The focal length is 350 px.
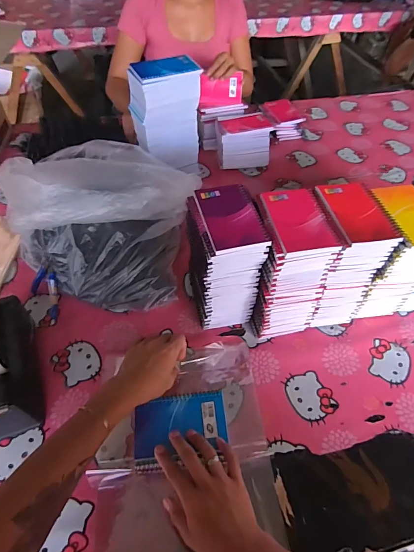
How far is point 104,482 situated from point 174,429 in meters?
0.130

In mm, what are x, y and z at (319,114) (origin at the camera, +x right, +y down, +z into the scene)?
(404, -580, 1261)

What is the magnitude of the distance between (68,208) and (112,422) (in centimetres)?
35.1

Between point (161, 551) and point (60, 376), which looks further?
point (60, 376)

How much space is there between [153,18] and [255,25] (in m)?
1.121

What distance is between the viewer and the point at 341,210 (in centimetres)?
54.4

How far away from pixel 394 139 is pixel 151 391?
1140mm

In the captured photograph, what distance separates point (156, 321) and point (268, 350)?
0.221 m

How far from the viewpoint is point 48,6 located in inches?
85.51

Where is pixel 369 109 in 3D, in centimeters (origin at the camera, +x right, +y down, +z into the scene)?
(59.2, -60.8, 127.8)

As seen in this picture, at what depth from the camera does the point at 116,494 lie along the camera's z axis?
50.8 cm

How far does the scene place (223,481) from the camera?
44.2 cm

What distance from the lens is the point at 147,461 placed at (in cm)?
48.9

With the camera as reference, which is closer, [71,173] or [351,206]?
[351,206]

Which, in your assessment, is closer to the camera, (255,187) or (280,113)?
(255,187)

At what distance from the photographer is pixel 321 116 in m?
1.259

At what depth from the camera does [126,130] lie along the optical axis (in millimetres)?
1036

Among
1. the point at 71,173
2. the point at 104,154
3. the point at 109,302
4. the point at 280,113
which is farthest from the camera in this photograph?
the point at 280,113

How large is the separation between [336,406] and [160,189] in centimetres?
48.2

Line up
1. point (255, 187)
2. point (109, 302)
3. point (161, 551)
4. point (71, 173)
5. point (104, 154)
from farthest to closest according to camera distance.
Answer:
point (255, 187) → point (104, 154) → point (109, 302) → point (71, 173) → point (161, 551)

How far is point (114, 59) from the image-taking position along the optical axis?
114.2 centimetres

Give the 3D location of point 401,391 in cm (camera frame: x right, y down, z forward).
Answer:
(34.2, 20.3, 61.8)

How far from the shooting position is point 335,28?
213.9 cm
